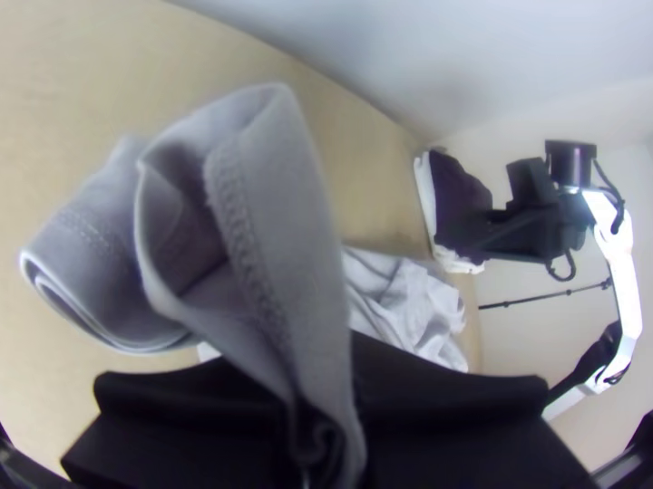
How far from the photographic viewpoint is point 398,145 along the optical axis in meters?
0.546

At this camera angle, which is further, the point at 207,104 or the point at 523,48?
the point at 523,48

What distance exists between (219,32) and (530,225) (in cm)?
35.8

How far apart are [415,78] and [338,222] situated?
59.5 centimetres

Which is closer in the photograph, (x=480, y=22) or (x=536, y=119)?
(x=480, y=22)

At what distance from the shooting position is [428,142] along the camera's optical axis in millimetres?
1147

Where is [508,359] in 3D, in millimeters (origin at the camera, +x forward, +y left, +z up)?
(1197, -842, -527)

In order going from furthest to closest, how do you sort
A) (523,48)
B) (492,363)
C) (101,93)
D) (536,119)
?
(492,363) → (536,119) → (523,48) → (101,93)

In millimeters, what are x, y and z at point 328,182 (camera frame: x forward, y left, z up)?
(342, -3, 69)

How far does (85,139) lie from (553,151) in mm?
445

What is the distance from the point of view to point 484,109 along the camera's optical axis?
0.889 meters

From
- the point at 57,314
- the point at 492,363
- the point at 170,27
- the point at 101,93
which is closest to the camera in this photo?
the point at 57,314

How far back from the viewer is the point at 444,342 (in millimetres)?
409

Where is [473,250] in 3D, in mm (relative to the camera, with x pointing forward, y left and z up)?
(258, -132, -5)

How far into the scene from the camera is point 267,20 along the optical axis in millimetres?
459

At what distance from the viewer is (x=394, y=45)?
576 mm

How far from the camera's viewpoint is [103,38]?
0.155 m

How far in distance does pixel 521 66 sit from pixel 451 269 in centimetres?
61.5

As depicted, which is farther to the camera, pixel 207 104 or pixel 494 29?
pixel 494 29

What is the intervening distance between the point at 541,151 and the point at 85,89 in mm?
1259

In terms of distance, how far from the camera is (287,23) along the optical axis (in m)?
0.476

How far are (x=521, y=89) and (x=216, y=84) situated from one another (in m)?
0.943

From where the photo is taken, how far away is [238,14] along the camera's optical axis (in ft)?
1.410
